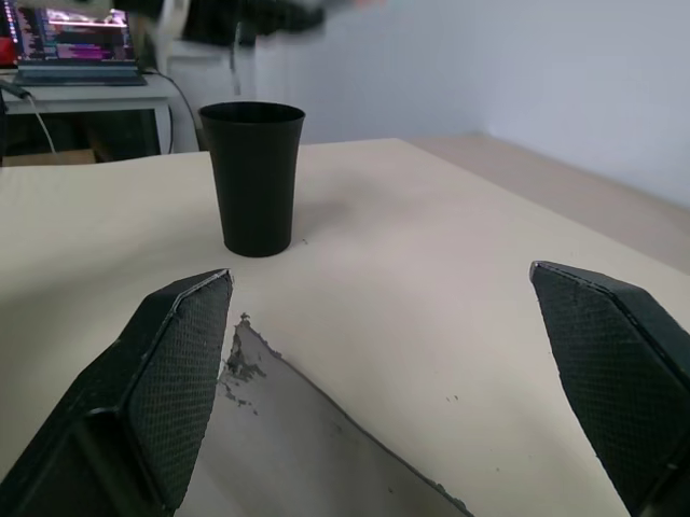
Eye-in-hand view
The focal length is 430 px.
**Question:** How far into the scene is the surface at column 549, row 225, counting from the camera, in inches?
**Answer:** Seen from the camera, the surface at column 549, row 225 lies at a depth of 17.5 inches.

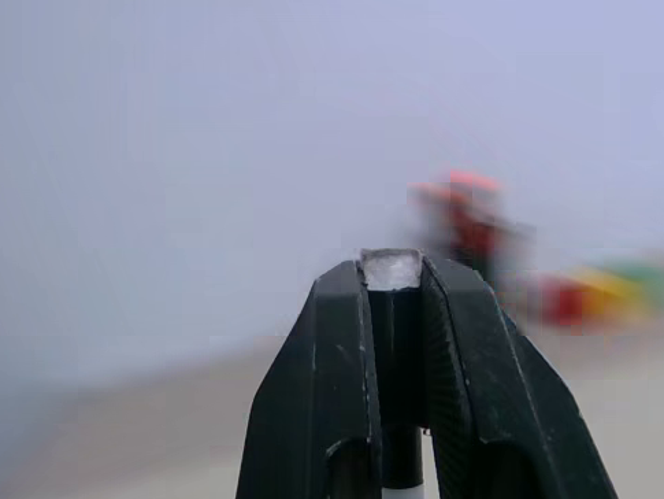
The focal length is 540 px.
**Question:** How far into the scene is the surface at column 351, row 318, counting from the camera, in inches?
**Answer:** Seen from the camera, the surface at column 351, row 318 lies at a depth of 2.9 inches.

